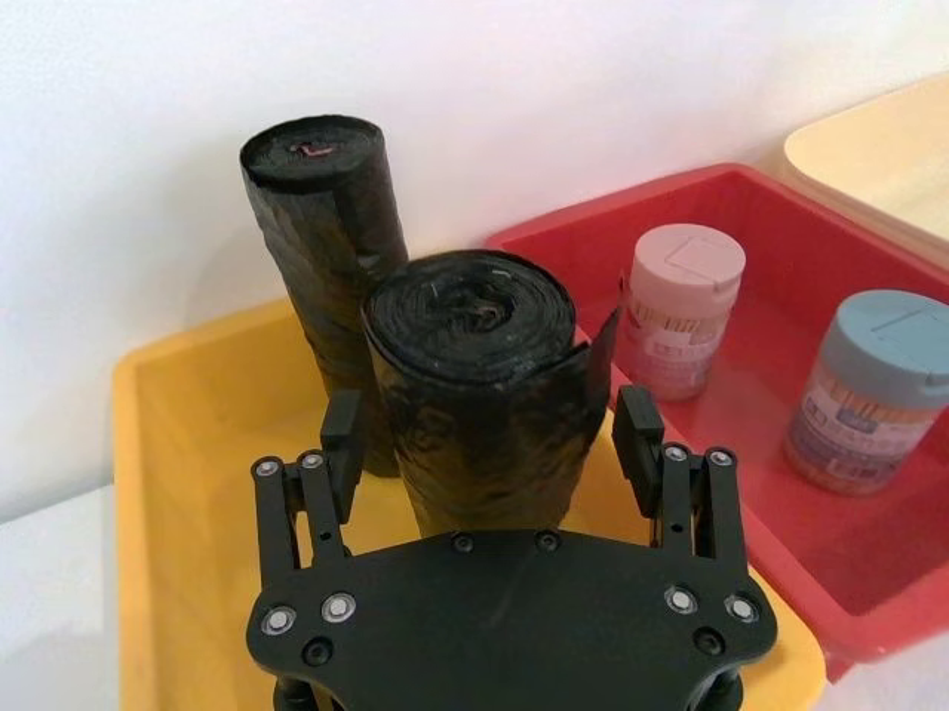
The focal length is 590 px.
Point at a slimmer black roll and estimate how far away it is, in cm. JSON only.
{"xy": [319, 222], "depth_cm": 18.2}
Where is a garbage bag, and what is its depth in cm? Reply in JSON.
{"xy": [475, 341], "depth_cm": 12.0}
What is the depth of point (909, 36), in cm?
41.0
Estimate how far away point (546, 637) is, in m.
0.102
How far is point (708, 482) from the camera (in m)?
0.145
